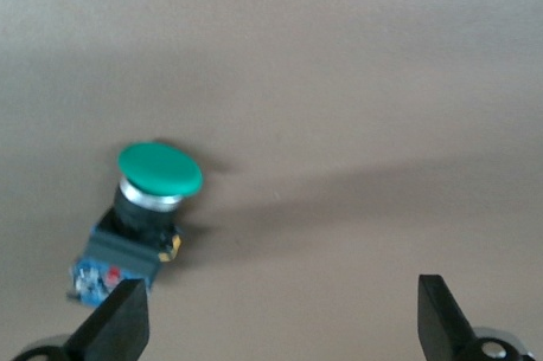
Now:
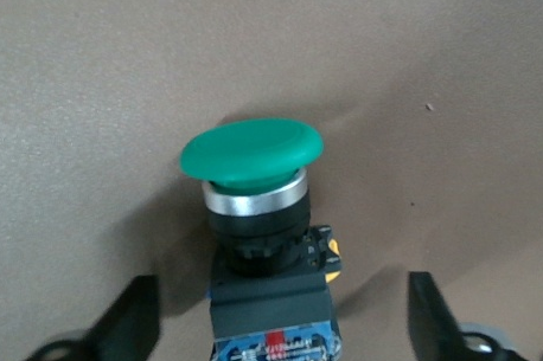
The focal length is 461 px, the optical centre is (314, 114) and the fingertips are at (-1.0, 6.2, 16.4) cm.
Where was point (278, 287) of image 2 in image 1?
[131, 247]
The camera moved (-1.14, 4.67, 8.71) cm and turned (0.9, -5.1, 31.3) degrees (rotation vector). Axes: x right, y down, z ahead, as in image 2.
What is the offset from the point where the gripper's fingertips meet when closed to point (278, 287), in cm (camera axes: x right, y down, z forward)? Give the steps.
Same point in image 1: (131, 247)
Lens distortion: small, but there's too little parallax to triangulate reliably
Depth by eye ~ 12.7 cm
Right of the camera = (x - centre x) * depth / focal length = (278 - 314) * 12.7 / 461 = -1.0 cm
Down from the camera = (y - centre y) * depth / focal length = (287 - 114) * 12.7 / 461 = 4.8 cm
Offset = (right, down, depth) - fingertips = (-1.0, 4.8, 12.7) - (-1.0, 6.2, 16.4) = (0.0, -1.4, -3.7) cm
Between the fingers? maybe
